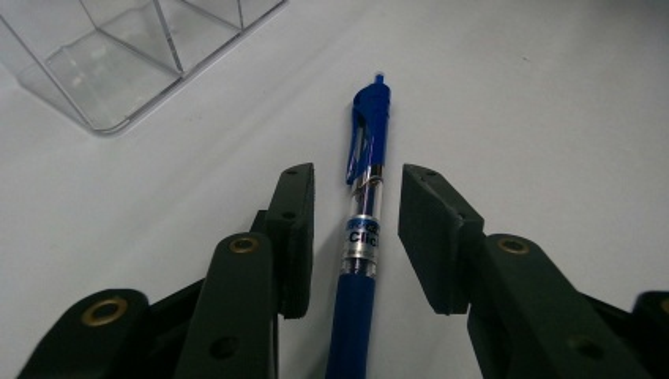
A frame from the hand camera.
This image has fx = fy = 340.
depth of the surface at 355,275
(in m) It's roughly 0.095 meters from the lens.
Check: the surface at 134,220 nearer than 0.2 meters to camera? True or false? true
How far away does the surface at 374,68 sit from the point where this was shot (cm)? Estimated at 17.1 centimeters.
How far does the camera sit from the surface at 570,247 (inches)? I'd say 5.2 inches.
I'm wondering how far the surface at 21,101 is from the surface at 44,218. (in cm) 6.0 centimeters
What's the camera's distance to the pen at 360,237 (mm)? Around 101 millimeters.
